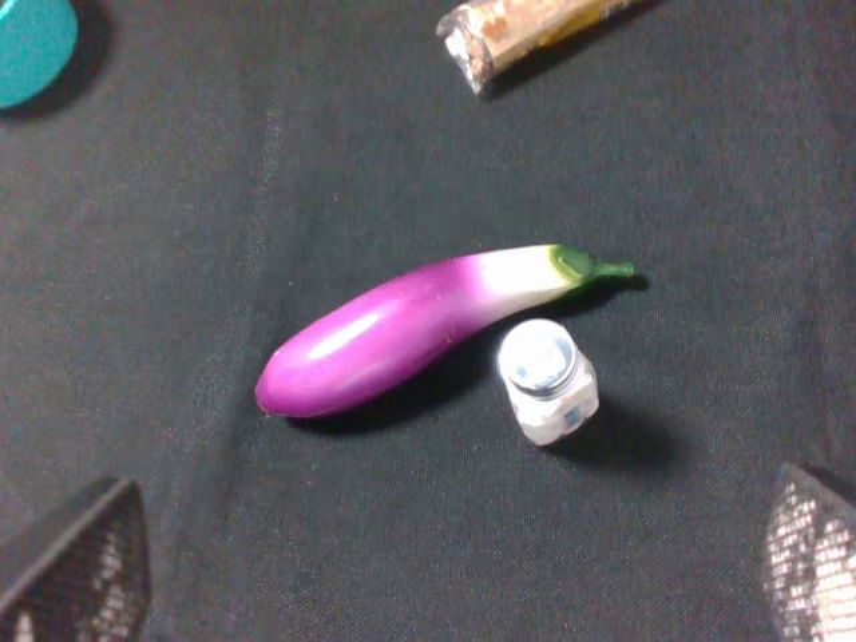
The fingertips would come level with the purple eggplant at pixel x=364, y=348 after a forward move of 26.1 cm.
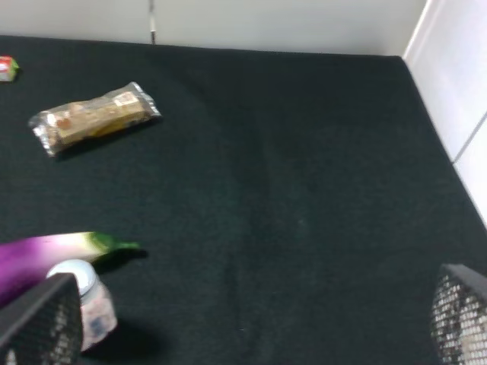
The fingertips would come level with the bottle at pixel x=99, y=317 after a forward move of 18.0 cm.
